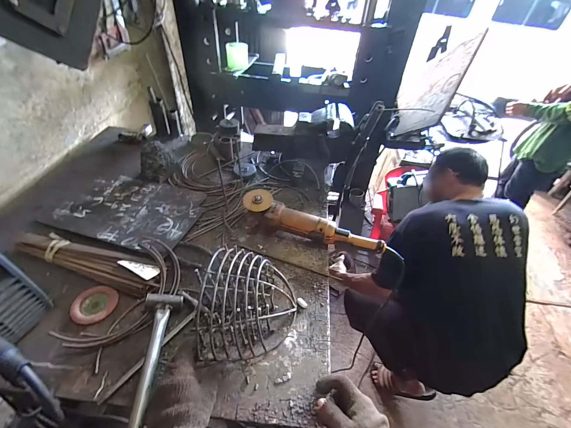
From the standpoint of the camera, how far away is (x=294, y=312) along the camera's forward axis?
1.890 ft

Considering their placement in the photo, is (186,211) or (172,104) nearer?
(186,211)

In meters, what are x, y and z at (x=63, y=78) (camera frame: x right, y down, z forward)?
(-0.762, -0.467, 0.936)

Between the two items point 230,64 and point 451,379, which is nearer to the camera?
point 451,379

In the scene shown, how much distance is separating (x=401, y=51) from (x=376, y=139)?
45.8 centimetres

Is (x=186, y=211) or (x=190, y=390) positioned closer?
(x=190, y=390)

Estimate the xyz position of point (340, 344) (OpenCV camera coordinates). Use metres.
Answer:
(0.279, 0.660, 1.378)

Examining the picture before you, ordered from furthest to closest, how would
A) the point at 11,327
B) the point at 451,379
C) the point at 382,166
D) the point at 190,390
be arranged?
the point at 382,166
the point at 451,379
the point at 11,327
the point at 190,390

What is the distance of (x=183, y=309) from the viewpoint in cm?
58.1

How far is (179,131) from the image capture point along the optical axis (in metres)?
1.08

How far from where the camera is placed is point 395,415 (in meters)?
1.20

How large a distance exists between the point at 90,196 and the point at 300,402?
0.79 metres

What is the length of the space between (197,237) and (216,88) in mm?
1119

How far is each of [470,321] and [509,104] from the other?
1.38 m

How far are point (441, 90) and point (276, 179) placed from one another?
34.88 inches

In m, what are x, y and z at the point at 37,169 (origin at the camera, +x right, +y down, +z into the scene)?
(-0.809, -0.146, 0.888)

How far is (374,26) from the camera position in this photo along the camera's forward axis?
1.27 metres

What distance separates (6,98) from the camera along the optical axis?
773 mm

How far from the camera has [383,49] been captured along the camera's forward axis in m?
1.31

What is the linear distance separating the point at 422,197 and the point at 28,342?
5.435 ft

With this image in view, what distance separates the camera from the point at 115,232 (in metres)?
0.70

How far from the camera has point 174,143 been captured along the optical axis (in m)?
1.04

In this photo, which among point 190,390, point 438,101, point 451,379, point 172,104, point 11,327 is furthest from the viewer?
point 172,104
